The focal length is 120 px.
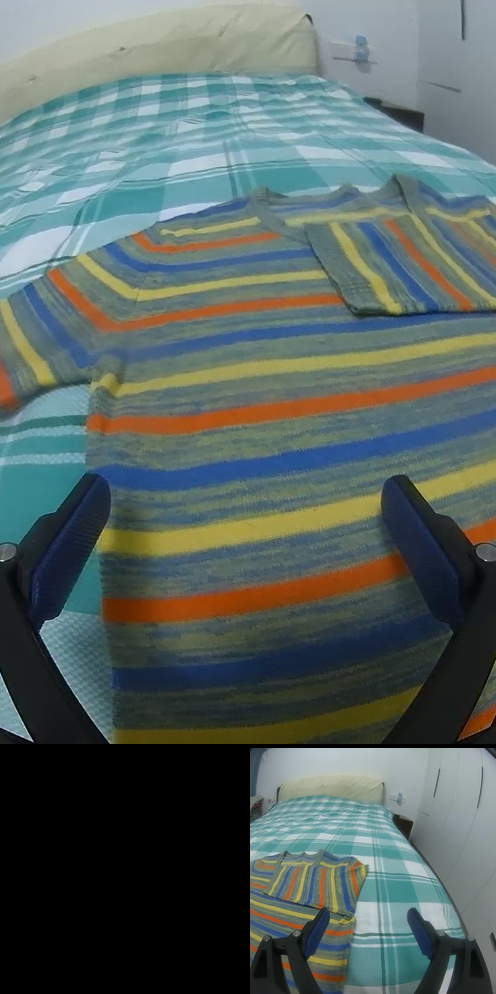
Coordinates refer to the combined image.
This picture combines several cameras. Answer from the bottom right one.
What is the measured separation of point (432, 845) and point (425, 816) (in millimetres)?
494

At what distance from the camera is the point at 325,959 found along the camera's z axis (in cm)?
12.9

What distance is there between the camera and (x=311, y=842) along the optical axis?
0.402m

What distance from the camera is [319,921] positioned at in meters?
0.082

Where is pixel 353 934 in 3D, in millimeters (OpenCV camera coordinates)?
(-33, 111, 182)

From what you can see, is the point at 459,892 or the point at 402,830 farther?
the point at 402,830

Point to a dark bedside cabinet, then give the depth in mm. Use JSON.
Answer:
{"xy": [404, 823], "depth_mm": 1414}

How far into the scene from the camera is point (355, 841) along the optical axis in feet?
1.508

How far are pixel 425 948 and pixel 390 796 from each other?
6.178ft

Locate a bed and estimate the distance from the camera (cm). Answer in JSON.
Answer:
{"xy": [385, 865], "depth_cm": 35.0}

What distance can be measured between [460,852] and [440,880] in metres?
0.381

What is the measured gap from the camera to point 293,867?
277mm

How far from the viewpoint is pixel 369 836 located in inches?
20.81

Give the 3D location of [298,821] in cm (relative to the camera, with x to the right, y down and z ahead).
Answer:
(-58.2, -39.9, 72.3)

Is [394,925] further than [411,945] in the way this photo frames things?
Yes

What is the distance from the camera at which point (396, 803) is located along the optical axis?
157.7 centimetres

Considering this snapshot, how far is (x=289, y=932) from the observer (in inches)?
5.63

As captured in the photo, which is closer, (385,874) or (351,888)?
(351,888)

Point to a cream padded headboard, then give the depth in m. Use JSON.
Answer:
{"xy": [330, 787], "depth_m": 1.178}

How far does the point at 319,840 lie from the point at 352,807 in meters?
0.959
